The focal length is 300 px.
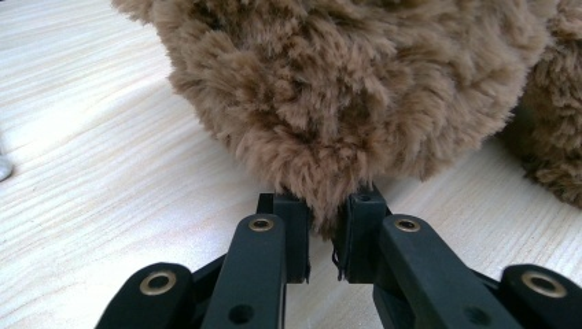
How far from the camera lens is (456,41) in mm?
71

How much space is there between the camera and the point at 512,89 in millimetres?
80

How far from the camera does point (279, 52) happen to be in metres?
0.070

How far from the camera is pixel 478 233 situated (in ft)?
0.418

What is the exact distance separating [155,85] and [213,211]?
112mm

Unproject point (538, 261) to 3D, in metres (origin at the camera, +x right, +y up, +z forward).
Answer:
(0.100, -0.039, 0.119)

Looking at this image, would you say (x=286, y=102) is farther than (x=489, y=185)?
No

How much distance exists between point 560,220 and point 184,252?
16.4 cm

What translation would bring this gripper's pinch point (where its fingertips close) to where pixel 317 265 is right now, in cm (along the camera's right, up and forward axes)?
(0.1, -3.3, 0.6)

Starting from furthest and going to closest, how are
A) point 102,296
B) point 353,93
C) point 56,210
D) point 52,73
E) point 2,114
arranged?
point 52,73 > point 2,114 > point 56,210 > point 102,296 > point 353,93

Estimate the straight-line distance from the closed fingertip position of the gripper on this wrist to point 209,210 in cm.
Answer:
5.3

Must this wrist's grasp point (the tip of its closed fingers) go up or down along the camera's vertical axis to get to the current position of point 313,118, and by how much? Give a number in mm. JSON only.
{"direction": "up", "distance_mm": 19}

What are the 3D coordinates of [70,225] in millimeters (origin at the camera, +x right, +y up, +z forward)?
(-97, -27, 131)

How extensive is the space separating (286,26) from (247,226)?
4.8 cm

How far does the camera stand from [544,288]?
2.10 inches

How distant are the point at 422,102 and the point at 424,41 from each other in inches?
0.56

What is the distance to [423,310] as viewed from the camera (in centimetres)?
5.1

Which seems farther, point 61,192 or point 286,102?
point 61,192

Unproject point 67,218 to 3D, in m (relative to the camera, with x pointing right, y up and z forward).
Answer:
(-0.100, -0.024, 0.133)

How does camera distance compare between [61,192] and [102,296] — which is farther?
[61,192]

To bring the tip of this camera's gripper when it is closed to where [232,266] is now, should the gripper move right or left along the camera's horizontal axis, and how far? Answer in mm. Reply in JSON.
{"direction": "left", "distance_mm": 21}

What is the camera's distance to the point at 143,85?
19.8 cm

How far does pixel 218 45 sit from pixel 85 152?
0.128 meters

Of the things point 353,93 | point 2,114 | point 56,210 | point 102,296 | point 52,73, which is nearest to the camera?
point 353,93

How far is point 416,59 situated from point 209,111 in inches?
2.20

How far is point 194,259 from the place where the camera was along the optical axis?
4.74 inches

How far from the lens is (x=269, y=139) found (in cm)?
8.0
